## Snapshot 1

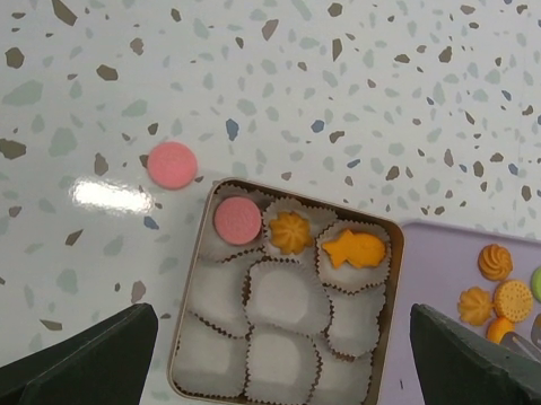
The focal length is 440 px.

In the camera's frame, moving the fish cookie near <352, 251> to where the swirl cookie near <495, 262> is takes 16.4 cm right, 1.4 cm down and 5.2 cm forward.
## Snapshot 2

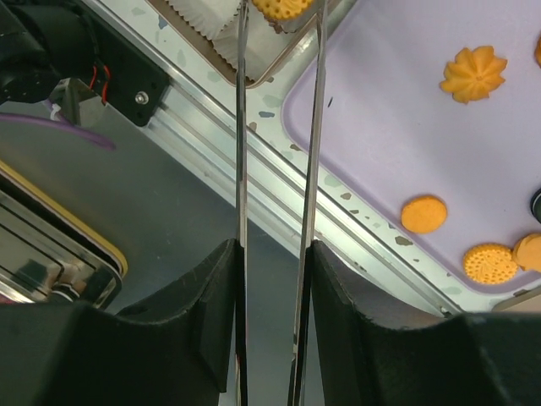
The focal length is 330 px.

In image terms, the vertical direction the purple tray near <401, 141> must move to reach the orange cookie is down.
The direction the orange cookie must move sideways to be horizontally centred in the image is left.
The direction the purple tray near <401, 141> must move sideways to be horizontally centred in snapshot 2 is left.
